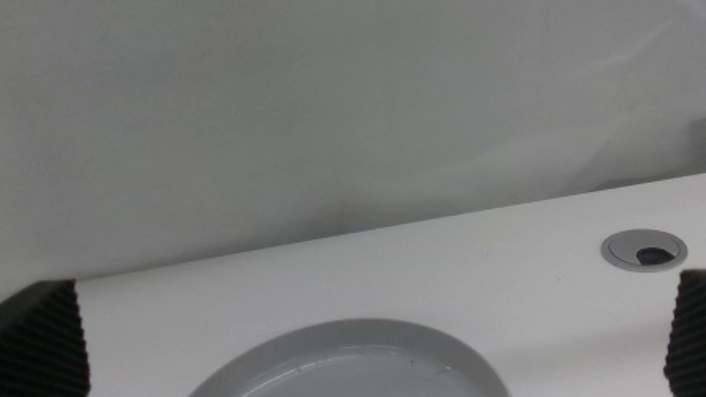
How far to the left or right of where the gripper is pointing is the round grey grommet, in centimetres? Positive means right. 19.8
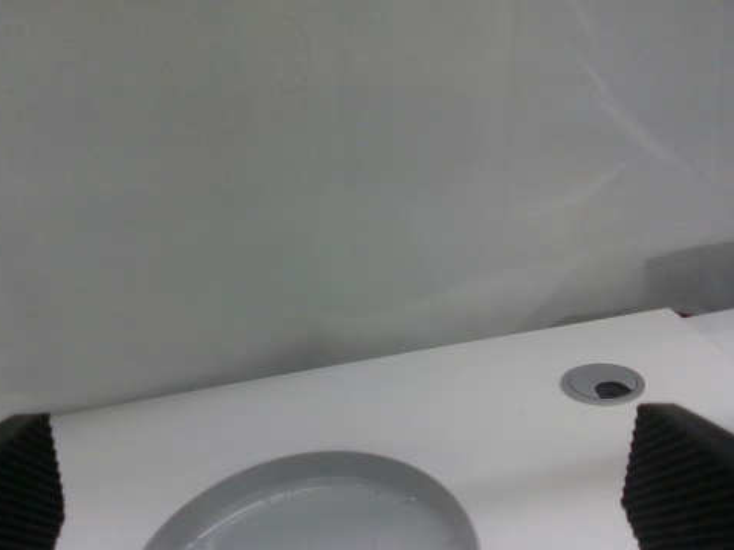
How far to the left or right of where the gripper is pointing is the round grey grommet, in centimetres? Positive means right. 20.0
